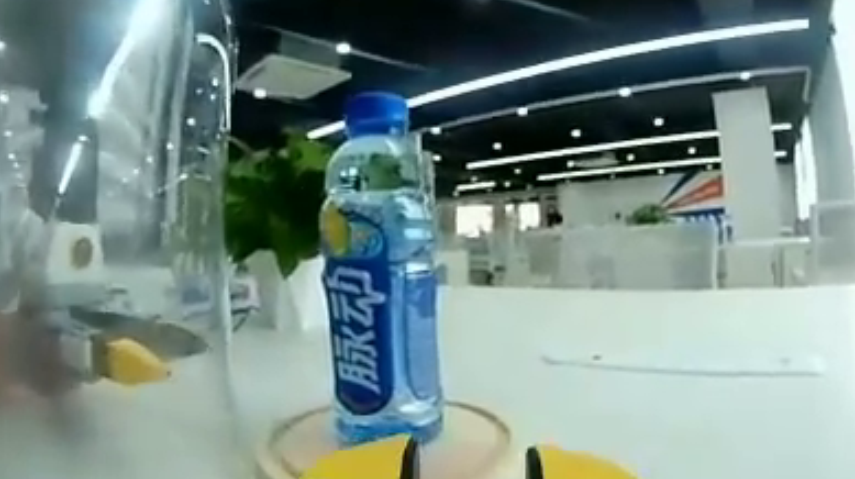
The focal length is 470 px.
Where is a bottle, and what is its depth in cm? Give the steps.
Position in the image: (376, 214)
Endpoints: (323, 270), (433, 265)
Size in the image = √((433 − 323)² + (270 − 265)²) = 110 px
Physical size ≈ 6.2 cm
Distance from the camera = focal length × physical size ÷ size in the image = 470 × 6.2 ÷ 110 = 26.5 cm
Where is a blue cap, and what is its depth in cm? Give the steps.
Position in the image: (376, 110)
Endpoints: (346, 114), (407, 114)
Size in the image = 407 − 346 = 61 px
Physical size ≈ 3.7 cm
Distance from the camera = focal length × physical size ÷ size in the image = 470 × 3.7 ÷ 61 = 28.5 cm
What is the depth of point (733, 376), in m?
0.364
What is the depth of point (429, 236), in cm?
26.5
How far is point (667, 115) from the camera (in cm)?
486.6
